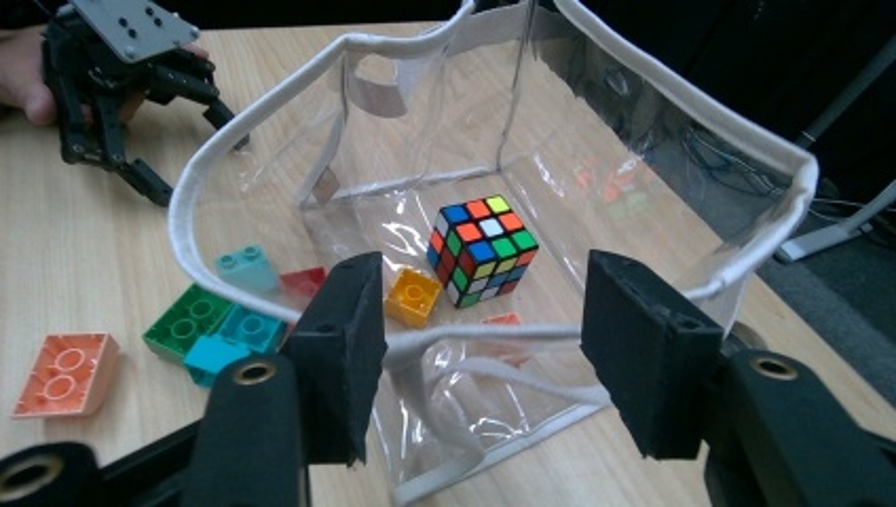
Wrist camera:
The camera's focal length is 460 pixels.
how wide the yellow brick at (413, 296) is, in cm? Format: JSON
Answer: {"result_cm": 3.5}
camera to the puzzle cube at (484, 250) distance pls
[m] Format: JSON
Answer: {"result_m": 0.318}
